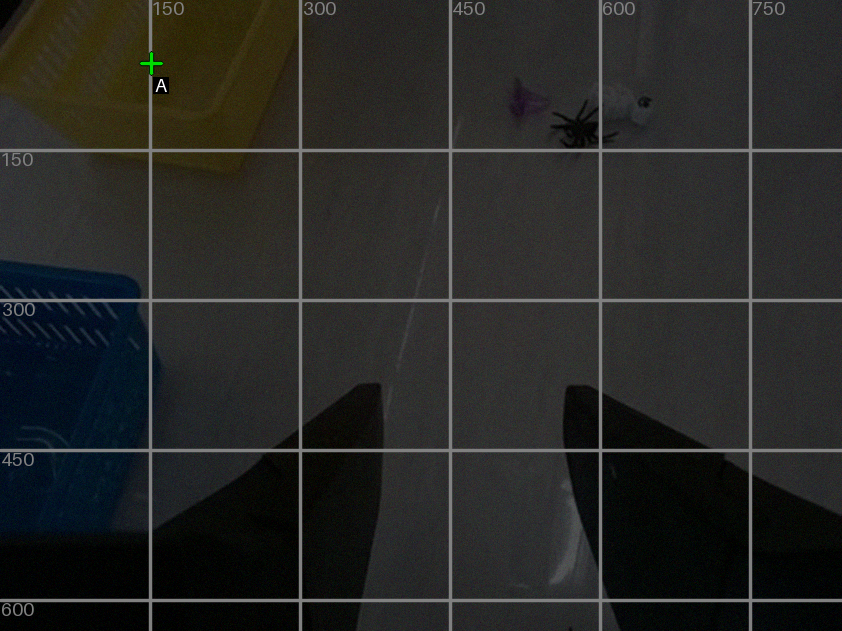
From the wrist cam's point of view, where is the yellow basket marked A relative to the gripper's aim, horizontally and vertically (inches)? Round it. Left by 7 inches / up by 3 inches.
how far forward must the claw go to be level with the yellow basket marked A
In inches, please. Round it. 11 inches.
